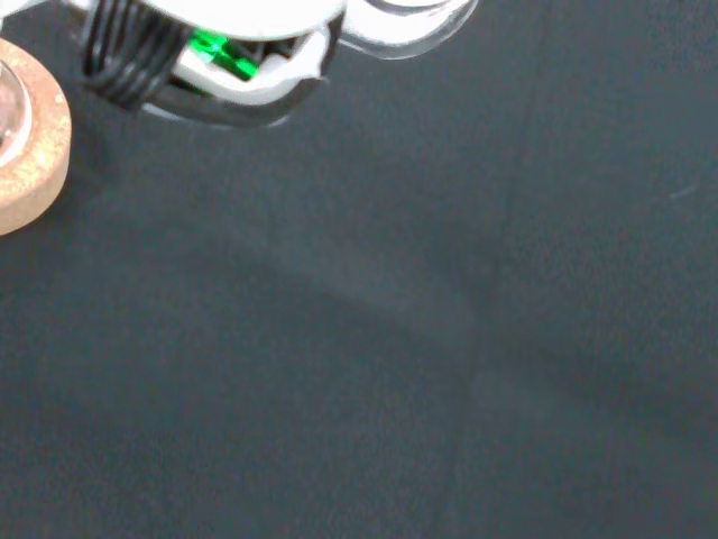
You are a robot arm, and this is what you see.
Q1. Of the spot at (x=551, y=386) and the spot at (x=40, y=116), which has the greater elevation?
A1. It's the spot at (x=40, y=116).

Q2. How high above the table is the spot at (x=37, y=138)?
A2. It's 2.9 centimeters up.

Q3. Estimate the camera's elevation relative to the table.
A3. It's 29.3 centimeters up.

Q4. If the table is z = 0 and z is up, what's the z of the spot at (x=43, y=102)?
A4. It's 2.9 centimeters up.

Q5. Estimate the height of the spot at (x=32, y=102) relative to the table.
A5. Its height is 2.9 centimeters.

